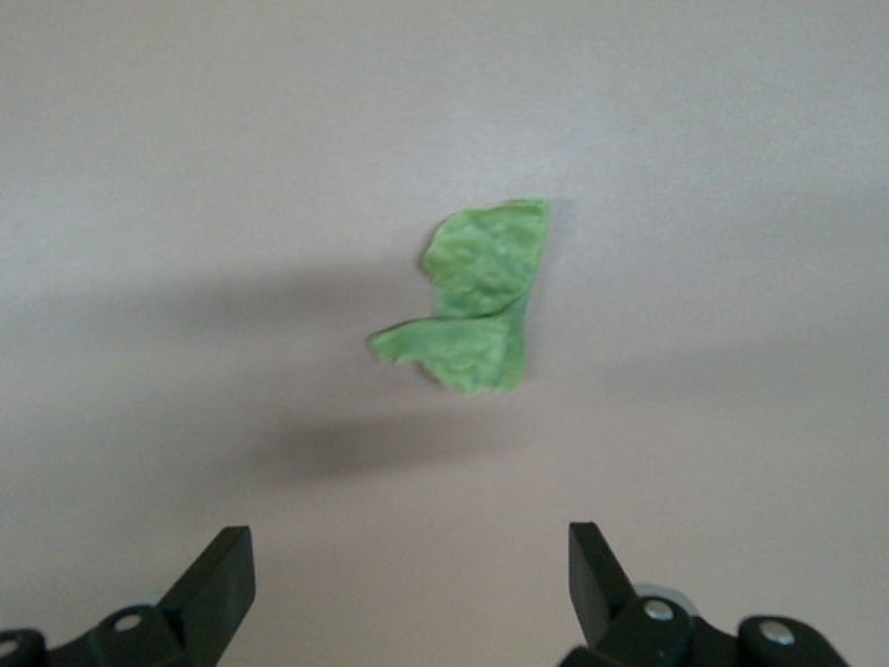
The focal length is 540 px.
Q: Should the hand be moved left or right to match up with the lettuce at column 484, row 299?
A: Right
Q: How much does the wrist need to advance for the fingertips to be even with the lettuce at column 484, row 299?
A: 150 mm
